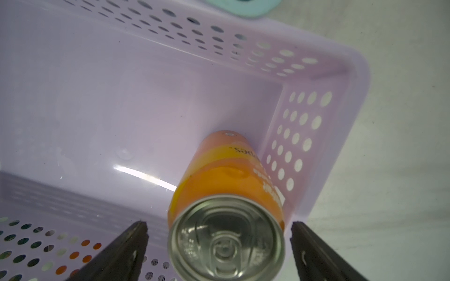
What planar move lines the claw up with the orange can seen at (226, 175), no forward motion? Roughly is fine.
Right by 0 centimeters / up by 4 centimeters.
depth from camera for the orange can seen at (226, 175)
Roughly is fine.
8 centimeters.
